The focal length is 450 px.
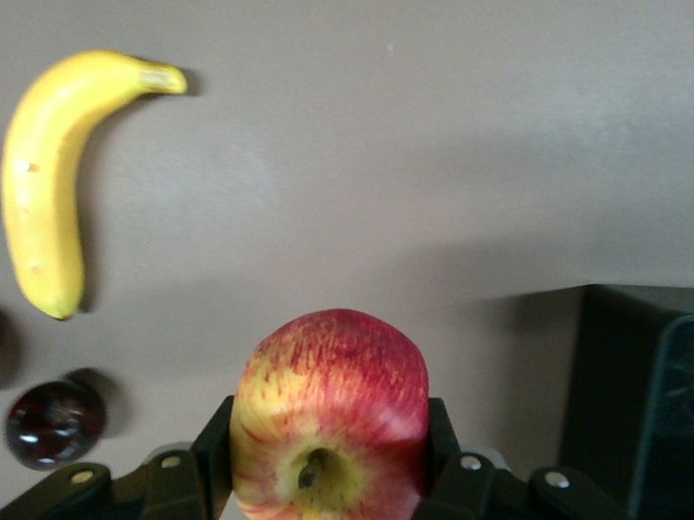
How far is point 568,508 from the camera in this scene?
93mm

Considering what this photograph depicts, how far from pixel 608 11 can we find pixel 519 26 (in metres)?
0.058

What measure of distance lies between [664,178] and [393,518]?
0.306 meters

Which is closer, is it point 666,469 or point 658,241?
point 658,241

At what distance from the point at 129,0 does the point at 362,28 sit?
0.154 m

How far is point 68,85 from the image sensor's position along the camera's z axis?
0.279 m

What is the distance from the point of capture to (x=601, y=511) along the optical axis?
9.2 centimetres

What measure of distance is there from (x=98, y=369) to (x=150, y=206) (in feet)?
0.443

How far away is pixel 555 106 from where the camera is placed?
30.2 cm

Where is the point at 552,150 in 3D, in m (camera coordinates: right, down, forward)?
(0.142, -0.076, 0.308)

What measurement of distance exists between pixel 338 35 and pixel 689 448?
409mm

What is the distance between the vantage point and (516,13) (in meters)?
0.292

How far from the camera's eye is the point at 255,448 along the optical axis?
0.127m

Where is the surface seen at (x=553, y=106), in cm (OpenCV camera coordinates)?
(14.0, -10.4, 30.2)

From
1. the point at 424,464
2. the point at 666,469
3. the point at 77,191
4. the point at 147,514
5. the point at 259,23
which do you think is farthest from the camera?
the point at 666,469

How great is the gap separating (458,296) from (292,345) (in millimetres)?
216

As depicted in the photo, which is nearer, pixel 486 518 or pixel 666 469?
pixel 486 518

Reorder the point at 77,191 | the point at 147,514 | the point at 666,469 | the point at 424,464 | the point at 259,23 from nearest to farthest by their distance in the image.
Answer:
the point at 147,514, the point at 424,464, the point at 259,23, the point at 77,191, the point at 666,469

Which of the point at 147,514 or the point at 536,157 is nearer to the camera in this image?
the point at 147,514

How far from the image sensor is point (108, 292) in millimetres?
339

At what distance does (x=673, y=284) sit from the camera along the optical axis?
1.060 feet

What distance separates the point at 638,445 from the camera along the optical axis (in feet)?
0.804

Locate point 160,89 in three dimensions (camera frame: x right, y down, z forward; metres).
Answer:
(-0.118, -0.108, 0.290)
